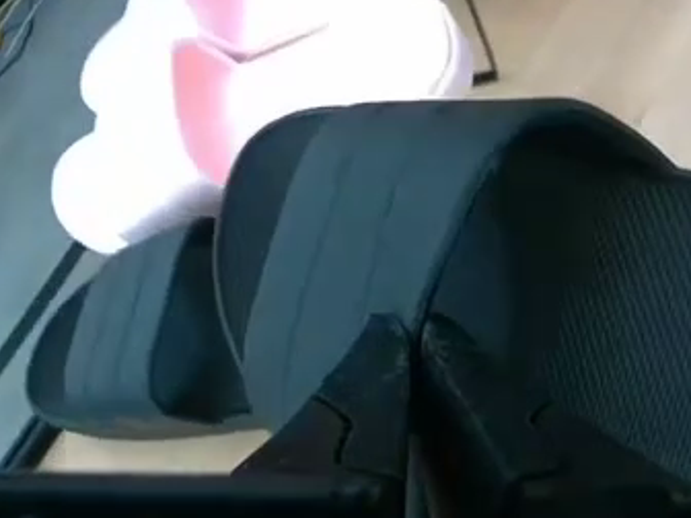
The image puts the surface at (219, 190) at a depth of 31.3 centimetres.
The image puts the black slide near (659, 270) at a depth of 14.0 centimetres.
The image puts the surface at (147, 266) at a depth of 29.1 centimetres.
The image puts the surface at (659, 56) at a depth of 44.8 centimetres.
The image puts the surface at (44, 77) at a depth of 242.5 centimetres.
The image puts the surface at (241, 3) at a depth of 36.8 centimetres.
